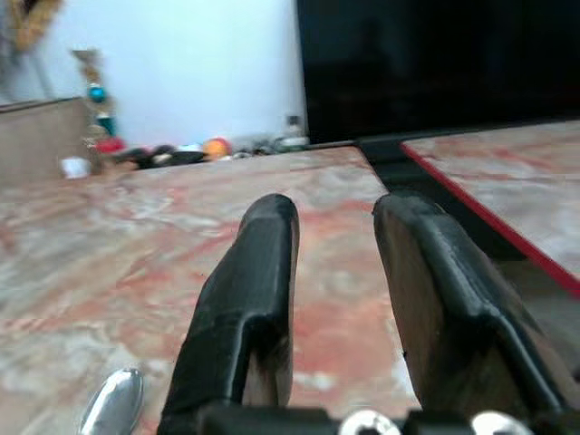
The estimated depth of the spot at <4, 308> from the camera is 0.40 m.
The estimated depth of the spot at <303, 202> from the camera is 0.59 m.
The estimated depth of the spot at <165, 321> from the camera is 0.35 m.
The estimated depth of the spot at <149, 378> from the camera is 0.28 m.
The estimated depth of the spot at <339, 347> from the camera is 0.29 m.
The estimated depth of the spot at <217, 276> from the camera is 0.07 m.
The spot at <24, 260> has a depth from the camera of 0.51 m.
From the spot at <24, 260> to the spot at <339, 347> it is 0.46 m.
